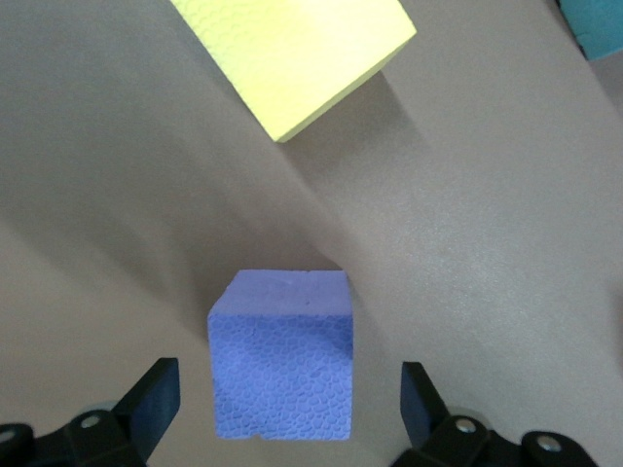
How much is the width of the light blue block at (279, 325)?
~0.057 meters
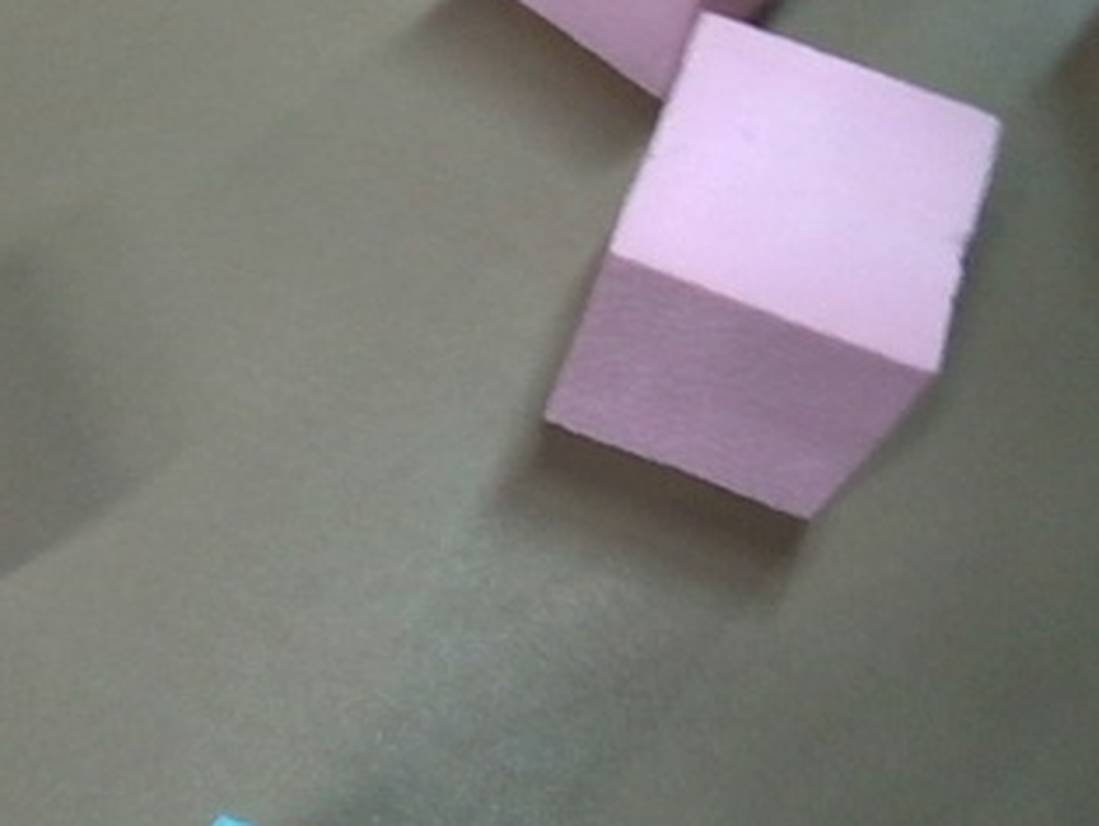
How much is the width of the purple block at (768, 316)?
~0.058 meters
